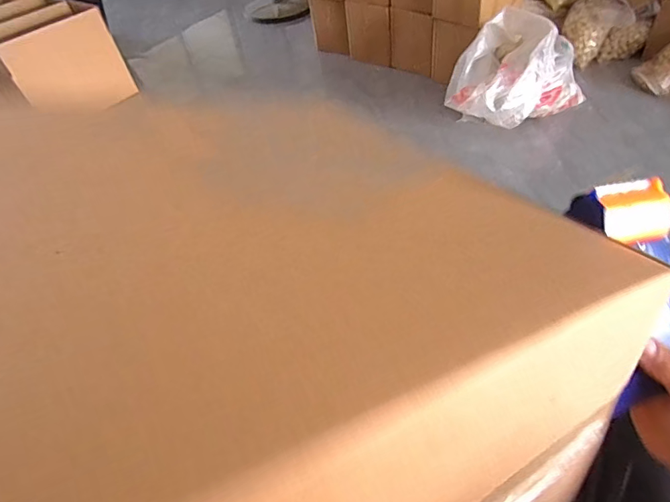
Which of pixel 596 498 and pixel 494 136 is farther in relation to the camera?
pixel 494 136

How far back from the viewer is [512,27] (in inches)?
56.66

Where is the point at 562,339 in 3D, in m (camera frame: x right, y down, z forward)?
(0.409, 0.158, 0.755)

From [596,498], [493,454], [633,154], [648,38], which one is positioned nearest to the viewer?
[596,498]

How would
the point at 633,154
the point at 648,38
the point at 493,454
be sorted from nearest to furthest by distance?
the point at 493,454 < the point at 633,154 < the point at 648,38

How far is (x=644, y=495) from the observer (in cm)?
42.0

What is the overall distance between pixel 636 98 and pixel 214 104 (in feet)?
5.20

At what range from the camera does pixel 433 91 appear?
1.78 metres

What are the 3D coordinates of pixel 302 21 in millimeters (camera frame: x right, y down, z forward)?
(-155, -1206, 2392)

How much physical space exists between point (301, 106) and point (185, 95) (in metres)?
0.51

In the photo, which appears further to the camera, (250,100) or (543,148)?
(250,100)

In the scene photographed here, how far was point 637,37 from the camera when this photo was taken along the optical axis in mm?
1673

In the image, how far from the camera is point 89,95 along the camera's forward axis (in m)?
1.79

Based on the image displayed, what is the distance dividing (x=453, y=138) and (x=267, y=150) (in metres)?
0.65

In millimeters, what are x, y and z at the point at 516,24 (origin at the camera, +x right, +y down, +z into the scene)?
(608, -757, 1430)

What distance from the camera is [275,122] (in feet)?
5.31

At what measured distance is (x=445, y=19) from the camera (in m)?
1.64

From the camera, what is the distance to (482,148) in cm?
149.6

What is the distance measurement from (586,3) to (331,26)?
106.0 centimetres

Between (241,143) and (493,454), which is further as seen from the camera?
(241,143)

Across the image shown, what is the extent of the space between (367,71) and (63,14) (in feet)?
3.78

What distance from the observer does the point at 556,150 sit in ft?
4.92

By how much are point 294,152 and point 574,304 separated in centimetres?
104.4
